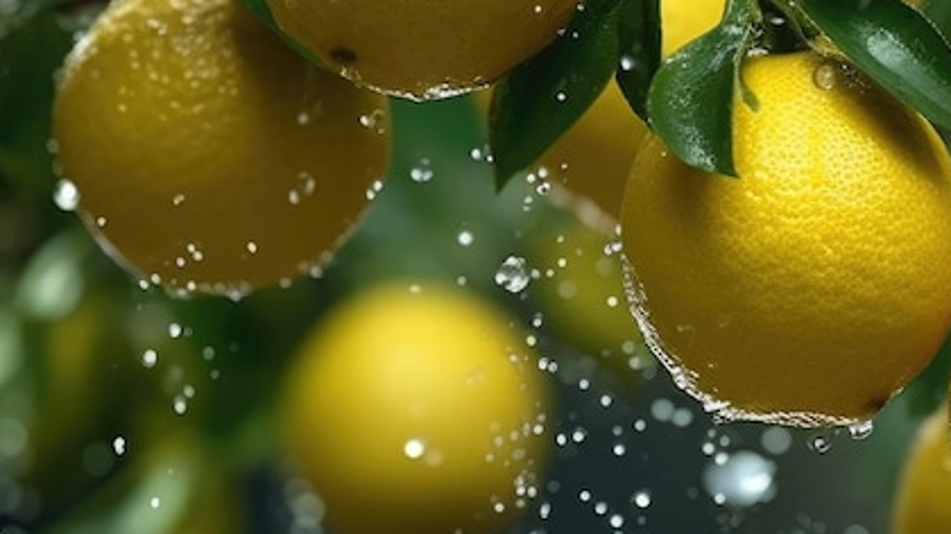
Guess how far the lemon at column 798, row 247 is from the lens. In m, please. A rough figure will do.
0.60m
